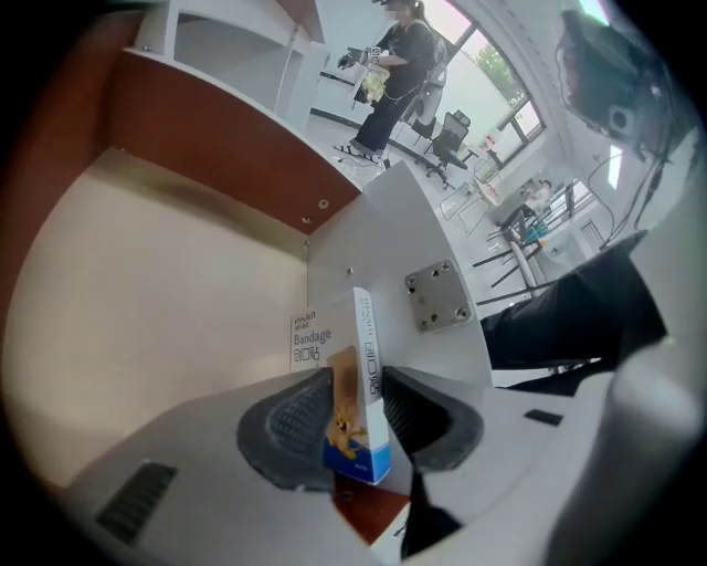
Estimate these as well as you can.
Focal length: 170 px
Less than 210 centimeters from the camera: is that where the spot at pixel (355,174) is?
Yes
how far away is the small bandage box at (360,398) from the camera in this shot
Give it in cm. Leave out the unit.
8.6
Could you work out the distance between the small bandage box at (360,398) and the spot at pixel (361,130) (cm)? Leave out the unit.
171.5
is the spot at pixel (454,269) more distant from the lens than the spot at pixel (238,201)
No
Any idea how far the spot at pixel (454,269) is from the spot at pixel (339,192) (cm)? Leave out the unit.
13.6
